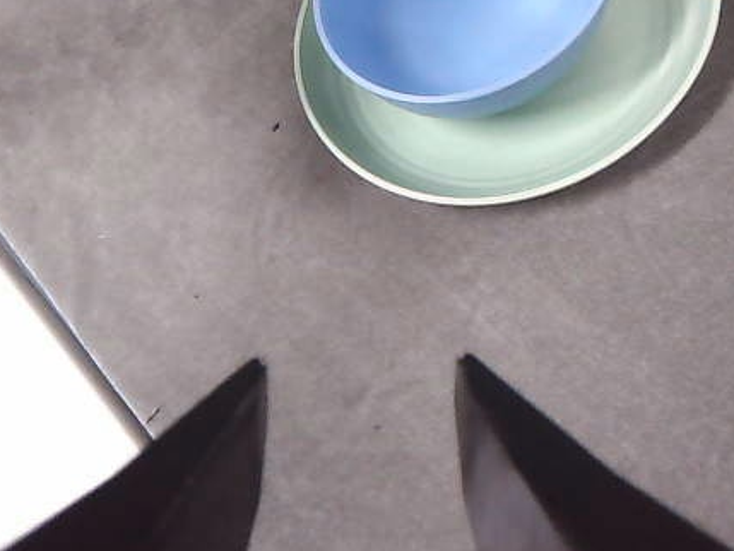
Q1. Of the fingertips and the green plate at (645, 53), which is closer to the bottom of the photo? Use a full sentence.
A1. The fingertips are nearer the bottom of the photo than the green plate at (645, 53).

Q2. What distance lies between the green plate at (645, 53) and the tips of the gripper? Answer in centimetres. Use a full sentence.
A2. The gap from the gripper tips to the green plate is around 27.7 cm.

